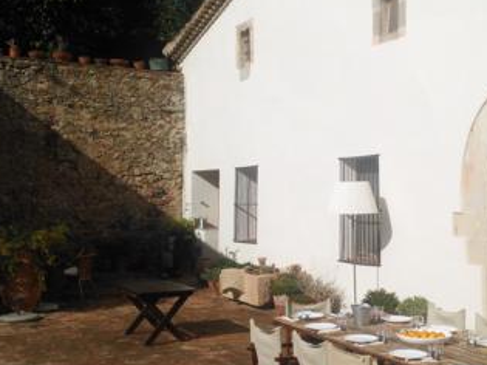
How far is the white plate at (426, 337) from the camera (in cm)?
499.2
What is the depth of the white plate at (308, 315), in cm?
617.2
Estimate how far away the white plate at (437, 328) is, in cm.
557.4
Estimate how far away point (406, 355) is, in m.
4.66
